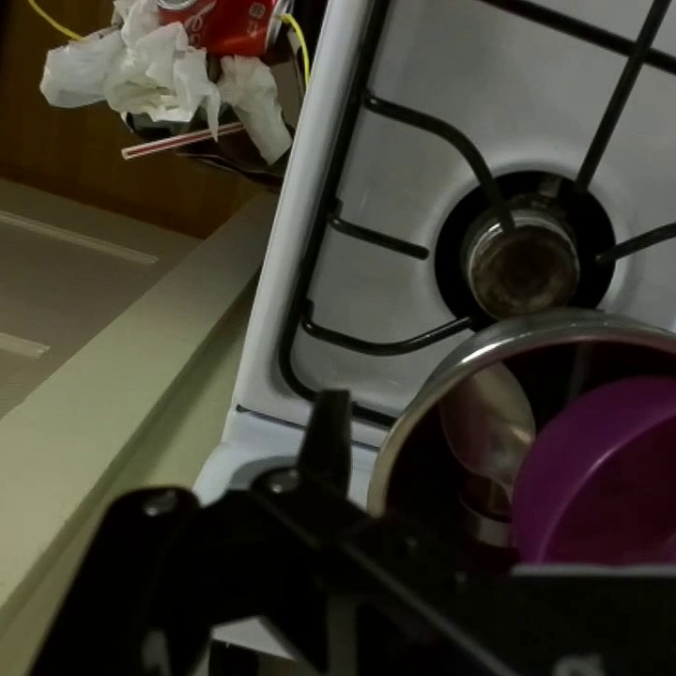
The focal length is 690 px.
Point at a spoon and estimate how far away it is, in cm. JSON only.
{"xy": [486, 416], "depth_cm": 30.2}
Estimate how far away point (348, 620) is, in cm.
9.7
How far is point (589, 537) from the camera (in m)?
0.30
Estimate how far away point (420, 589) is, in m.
0.08
